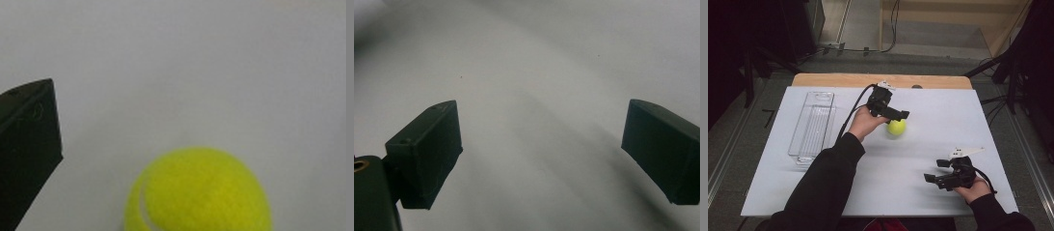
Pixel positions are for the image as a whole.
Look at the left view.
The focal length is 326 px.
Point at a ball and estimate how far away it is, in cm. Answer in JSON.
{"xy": [198, 209], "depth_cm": 12.3}
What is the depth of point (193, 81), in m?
0.233
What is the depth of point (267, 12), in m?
0.286
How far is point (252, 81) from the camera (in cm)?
24.3
